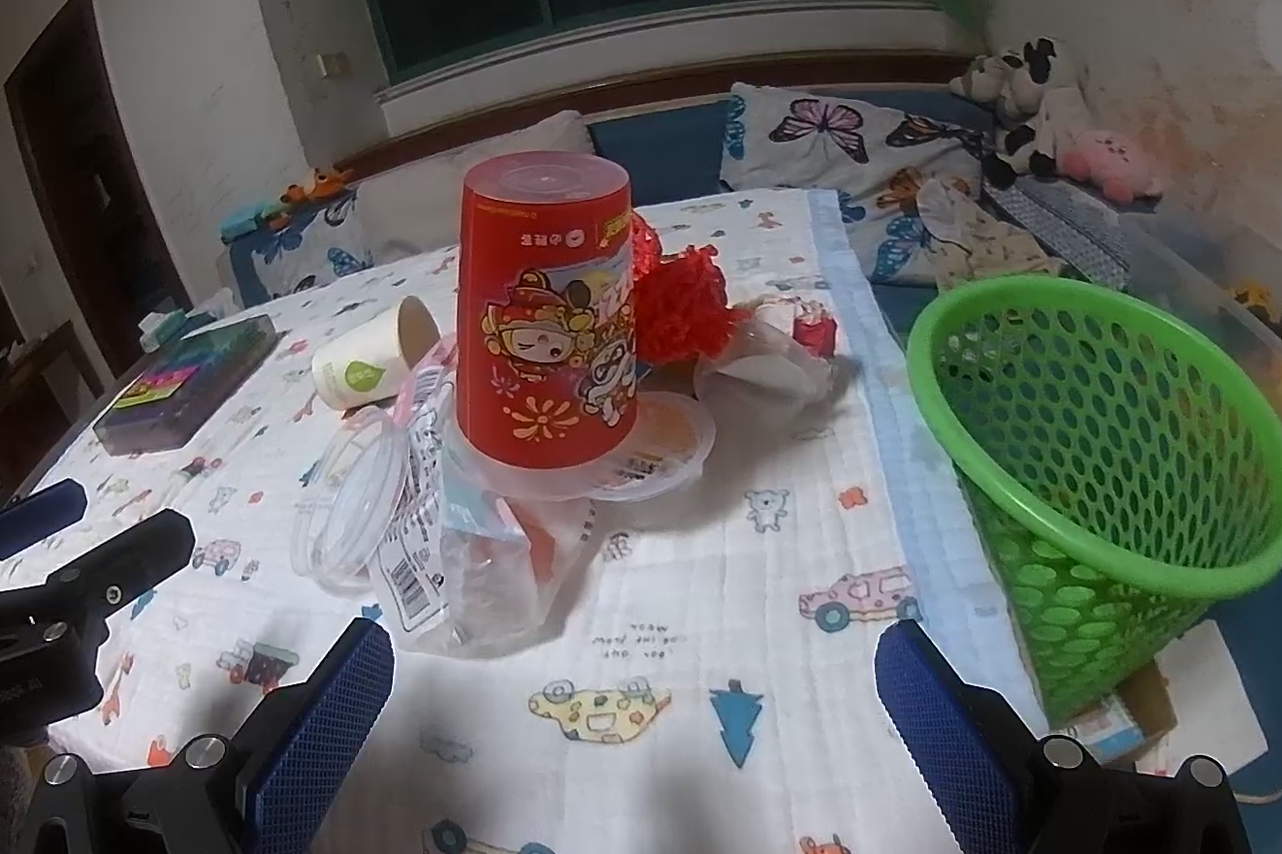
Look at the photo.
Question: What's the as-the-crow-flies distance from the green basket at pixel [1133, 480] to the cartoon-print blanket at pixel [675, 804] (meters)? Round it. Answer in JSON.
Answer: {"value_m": 0.43}

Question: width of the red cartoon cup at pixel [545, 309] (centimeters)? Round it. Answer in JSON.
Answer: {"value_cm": 6}

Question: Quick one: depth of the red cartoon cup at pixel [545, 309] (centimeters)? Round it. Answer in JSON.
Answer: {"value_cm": 19}

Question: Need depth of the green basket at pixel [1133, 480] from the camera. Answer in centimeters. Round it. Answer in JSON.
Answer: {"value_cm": 35}

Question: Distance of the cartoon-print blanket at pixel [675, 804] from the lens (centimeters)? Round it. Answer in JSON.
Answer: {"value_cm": 16}

